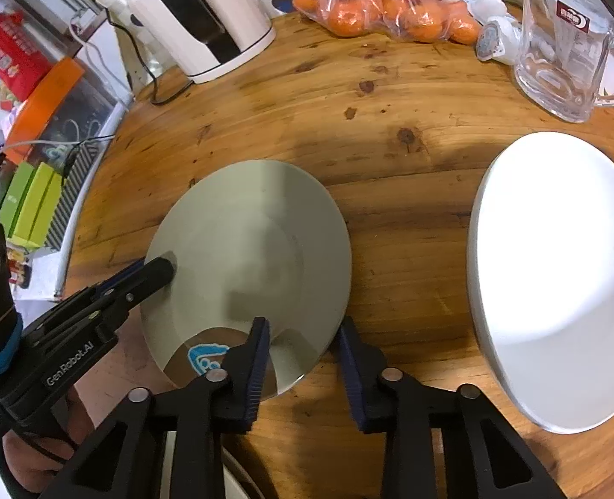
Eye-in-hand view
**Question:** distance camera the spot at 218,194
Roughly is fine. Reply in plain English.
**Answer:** The spot at 218,194 sits 7 inches from the camera.

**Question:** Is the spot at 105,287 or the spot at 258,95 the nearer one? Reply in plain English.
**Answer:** Of the spot at 105,287 and the spot at 258,95, the camera is closer to the spot at 105,287.

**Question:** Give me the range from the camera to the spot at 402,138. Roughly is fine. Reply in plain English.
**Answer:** The distance between the camera and the spot at 402,138 comes out to 6 inches.

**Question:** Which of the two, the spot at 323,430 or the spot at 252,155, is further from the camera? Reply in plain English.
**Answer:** Ranking the spot at 323,430 and the spot at 252,155 by depth, the farther comes out as the spot at 252,155.

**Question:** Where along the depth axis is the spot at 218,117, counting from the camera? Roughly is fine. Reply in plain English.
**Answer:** The spot at 218,117 sits 9 inches from the camera.

